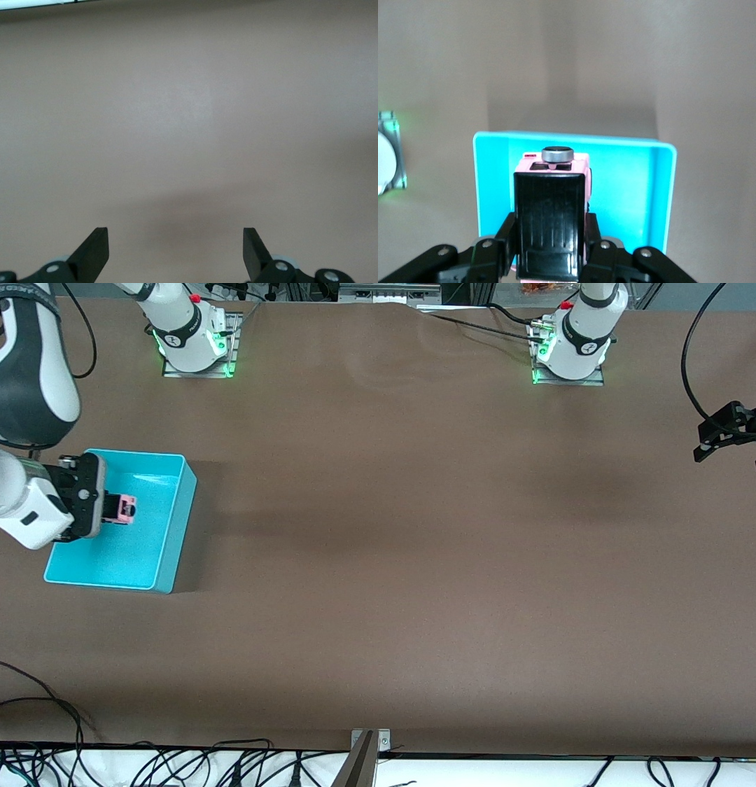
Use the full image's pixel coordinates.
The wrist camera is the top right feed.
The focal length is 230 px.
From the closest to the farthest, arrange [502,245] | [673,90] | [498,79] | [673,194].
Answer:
1. [502,245]
2. [673,90]
3. [673,194]
4. [498,79]

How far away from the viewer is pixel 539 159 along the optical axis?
152mm

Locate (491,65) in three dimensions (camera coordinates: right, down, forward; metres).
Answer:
(-0.156, -0.156, 0.458)

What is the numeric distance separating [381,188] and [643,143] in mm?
617

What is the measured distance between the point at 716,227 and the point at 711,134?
0.169 m

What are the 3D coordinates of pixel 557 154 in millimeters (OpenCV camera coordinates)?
(-7, 8, 143)

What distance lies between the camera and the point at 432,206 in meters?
0.557

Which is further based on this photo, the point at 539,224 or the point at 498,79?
the point at 498,79

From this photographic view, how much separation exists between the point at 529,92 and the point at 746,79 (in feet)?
1.209

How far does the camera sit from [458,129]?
1.645ft

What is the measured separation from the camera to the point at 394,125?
540mm

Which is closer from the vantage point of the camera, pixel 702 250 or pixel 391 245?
pixel 702 250

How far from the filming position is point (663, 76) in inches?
15.17

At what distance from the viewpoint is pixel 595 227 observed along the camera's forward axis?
0.135 m

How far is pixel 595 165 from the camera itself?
439 mm

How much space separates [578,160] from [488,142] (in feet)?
0.997

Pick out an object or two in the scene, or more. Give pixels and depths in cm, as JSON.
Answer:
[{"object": "black roof", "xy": [548, 224], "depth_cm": 13.4}]

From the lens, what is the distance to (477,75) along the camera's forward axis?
0.469 meters
